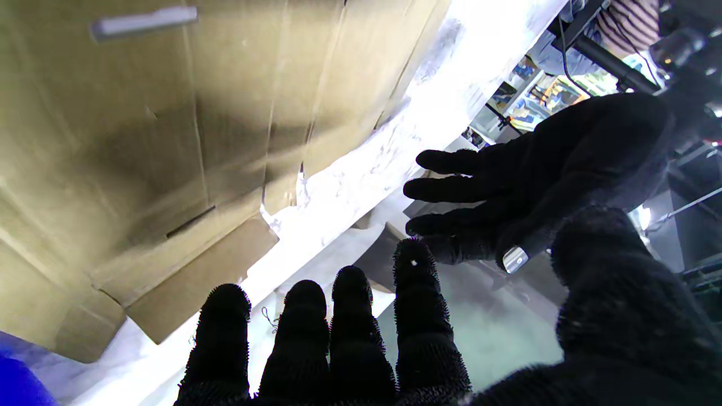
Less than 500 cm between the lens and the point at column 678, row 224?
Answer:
Yep.
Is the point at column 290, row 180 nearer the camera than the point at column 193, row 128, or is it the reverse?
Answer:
The point at column 193, row 128.
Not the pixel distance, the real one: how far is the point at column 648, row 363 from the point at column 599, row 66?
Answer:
86.9 cm.
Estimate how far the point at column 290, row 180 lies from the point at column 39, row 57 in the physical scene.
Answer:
16.2 cm.
